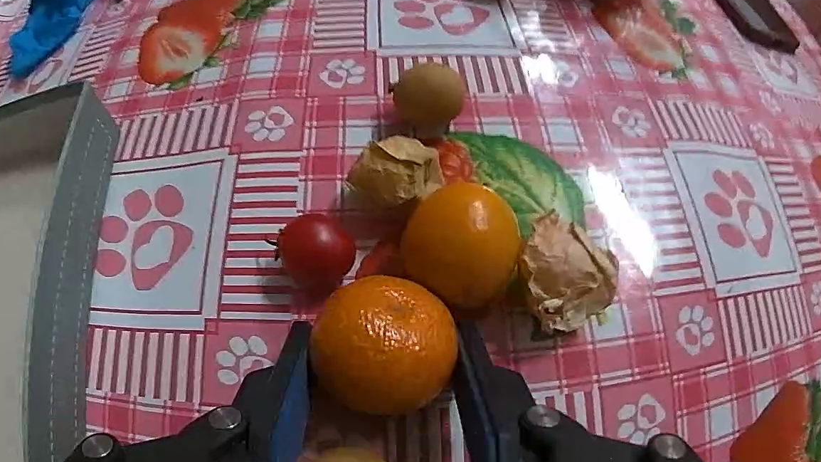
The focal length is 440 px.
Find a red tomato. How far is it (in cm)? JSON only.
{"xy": [316, 248], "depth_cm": 12.7}
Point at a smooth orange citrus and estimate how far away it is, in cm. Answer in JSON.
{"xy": [459, 243], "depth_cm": 11.6}
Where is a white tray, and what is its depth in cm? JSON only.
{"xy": [66, 202], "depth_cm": 12.6}
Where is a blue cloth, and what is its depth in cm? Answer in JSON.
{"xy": [55, 6], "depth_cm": 21.9}
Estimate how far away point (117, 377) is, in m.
0.13
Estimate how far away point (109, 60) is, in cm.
20.0
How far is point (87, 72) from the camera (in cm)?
19.8
